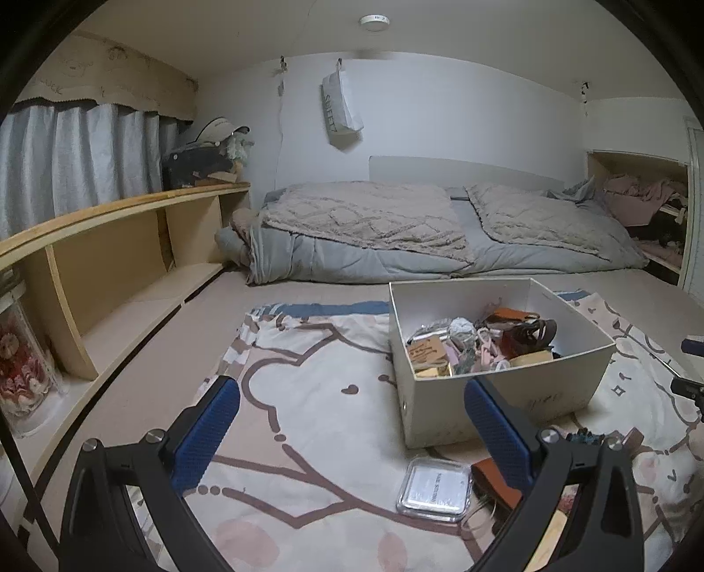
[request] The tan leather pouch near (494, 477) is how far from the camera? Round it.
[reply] 20 centimeters
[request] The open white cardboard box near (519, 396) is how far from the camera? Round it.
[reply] 25 centimeters
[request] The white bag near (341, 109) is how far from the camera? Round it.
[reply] 92 centimeters
